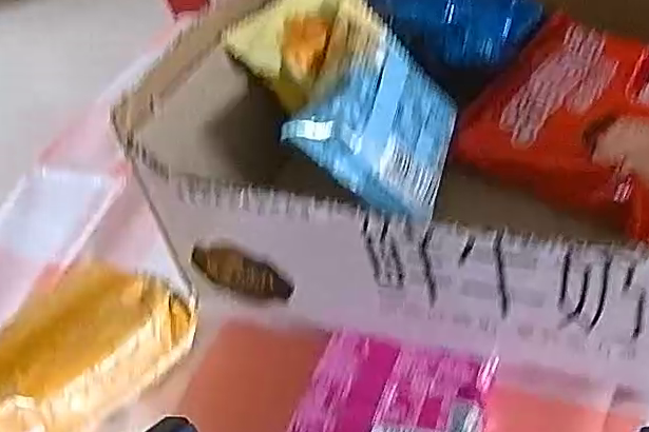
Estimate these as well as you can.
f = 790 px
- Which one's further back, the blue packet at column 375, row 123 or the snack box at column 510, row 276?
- the blue packet
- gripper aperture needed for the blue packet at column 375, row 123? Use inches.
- 2 inches
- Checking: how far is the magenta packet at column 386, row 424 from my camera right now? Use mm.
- 243 millimetres
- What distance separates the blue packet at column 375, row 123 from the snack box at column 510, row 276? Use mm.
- 84 millimetres
